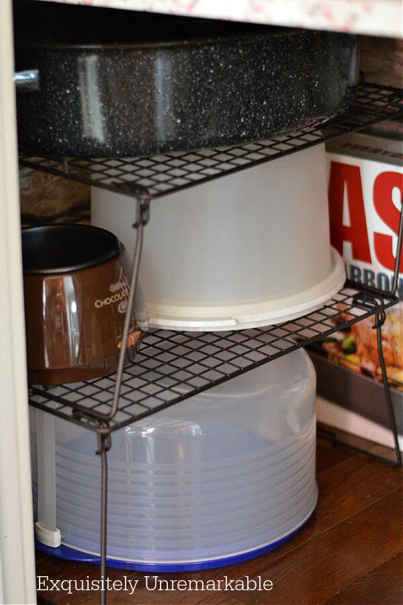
Relative to the camera, the brown chocolate fondue pot sits at a depth of one hundred twenty centimetres.
The z-distance from the camera to the blue plastic base is one hundred thirty-four centimetres.
Seen from the camera, point (242, 136) lies at a depth of one hundred seventeen centimetres.
